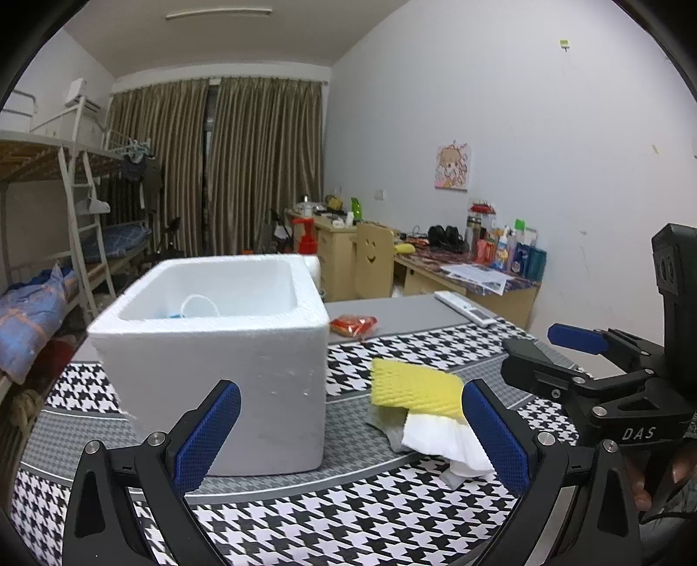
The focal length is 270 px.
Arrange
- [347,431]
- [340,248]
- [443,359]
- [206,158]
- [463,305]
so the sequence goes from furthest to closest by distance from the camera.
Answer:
[206,158], [340,248], [463,305], [443,359], [347,431]

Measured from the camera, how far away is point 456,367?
400 millimetres

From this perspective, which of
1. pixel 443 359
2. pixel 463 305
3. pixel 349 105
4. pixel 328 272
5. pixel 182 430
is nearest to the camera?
pixel 182 430

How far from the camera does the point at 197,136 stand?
2.675 meters

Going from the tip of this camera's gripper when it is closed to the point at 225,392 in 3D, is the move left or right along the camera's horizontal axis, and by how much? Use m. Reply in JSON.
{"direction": "left", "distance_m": 0.049}

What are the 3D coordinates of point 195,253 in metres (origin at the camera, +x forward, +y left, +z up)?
(3.299, 2.189, 0.707)

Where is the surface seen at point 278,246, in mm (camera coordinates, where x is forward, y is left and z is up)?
(3176, 893, 696)

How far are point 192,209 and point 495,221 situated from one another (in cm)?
355.4

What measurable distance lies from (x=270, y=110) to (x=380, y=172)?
216.9 centimetres

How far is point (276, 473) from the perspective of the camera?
207 millimetres

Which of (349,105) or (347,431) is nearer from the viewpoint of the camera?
(347,431)

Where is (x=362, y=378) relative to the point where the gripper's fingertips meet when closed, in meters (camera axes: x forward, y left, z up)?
(0.235, -0.017, -0.071)

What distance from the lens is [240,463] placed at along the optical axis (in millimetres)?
190

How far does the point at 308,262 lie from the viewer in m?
0.373

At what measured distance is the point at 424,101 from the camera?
1.533 metres

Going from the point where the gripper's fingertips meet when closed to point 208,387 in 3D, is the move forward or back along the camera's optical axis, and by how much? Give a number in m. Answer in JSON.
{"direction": "forward", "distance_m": 0.022}

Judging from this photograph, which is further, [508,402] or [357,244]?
[357,244]

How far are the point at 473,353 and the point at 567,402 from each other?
0.373m

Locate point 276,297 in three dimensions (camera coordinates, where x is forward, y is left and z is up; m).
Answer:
(0.303, 0.086, 0.006)

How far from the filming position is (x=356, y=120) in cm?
250.2

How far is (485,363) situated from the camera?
0.413m

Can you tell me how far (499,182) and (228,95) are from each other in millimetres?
3612

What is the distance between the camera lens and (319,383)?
0.175m

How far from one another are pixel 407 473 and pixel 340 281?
1.812 metres

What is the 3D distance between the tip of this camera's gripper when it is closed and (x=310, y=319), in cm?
4.7

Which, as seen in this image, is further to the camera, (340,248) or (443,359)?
(340,248)

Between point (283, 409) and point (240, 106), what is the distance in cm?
405.5
